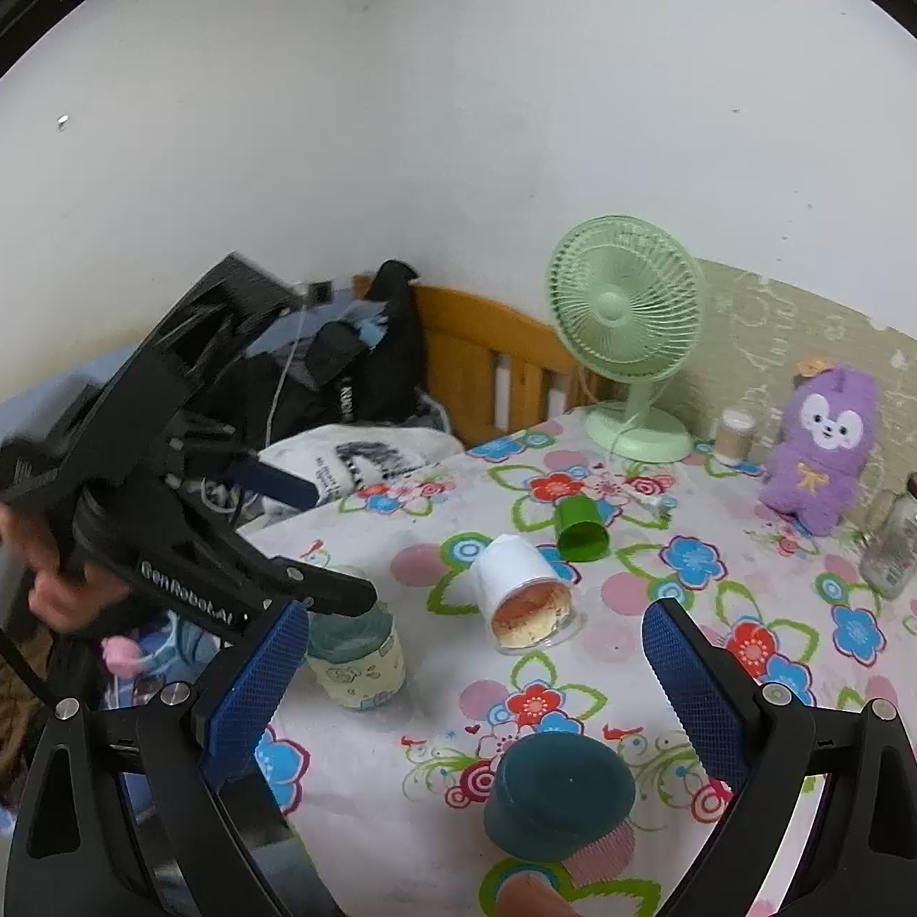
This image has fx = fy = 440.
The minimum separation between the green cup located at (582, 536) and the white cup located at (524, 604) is 5.4 centimetres.
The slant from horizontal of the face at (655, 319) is 85 deg.
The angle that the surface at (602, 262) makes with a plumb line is 10 deg.
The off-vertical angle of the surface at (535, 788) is 87 deg.
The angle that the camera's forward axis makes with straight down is 59 deg.
